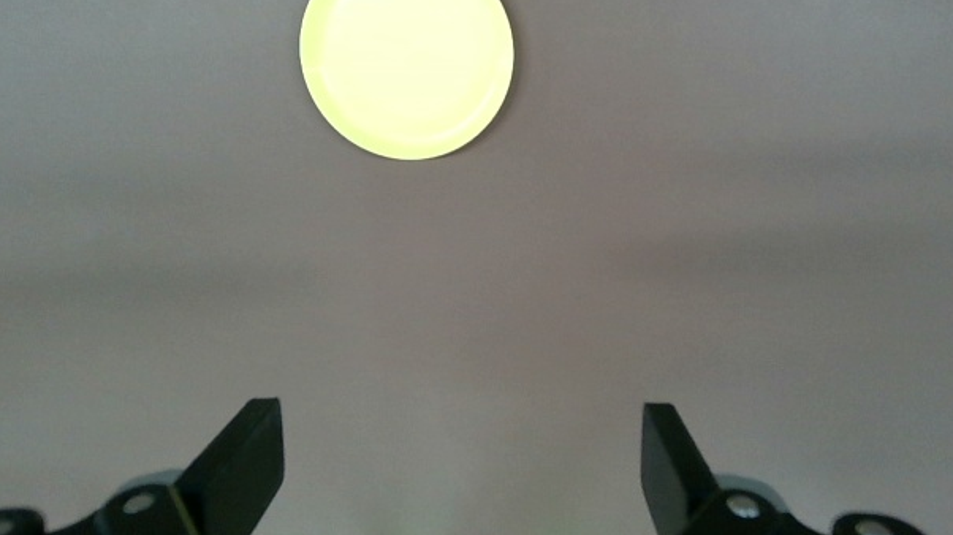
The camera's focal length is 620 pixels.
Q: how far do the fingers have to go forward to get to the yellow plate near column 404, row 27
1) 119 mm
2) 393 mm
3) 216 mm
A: 2) 393 mm
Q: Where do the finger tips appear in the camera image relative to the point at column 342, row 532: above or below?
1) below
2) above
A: 2) above
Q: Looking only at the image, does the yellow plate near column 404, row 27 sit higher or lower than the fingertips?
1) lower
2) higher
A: 2) higher
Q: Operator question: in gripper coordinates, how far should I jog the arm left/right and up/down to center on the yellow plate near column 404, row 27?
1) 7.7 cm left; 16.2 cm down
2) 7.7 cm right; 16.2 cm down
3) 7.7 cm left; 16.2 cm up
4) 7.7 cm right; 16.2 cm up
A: 3) 7.7 cm left; 16.2 cm up
